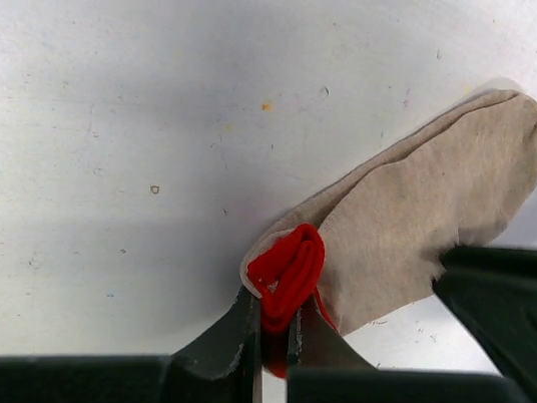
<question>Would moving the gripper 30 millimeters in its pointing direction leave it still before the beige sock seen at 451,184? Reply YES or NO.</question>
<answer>YES</answer>
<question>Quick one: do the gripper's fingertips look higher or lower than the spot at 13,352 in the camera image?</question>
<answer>higher</answer>
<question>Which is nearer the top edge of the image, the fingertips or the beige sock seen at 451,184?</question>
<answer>the beige sock seen at 451,184</answer>
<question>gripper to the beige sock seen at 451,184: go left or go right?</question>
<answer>right</answer>
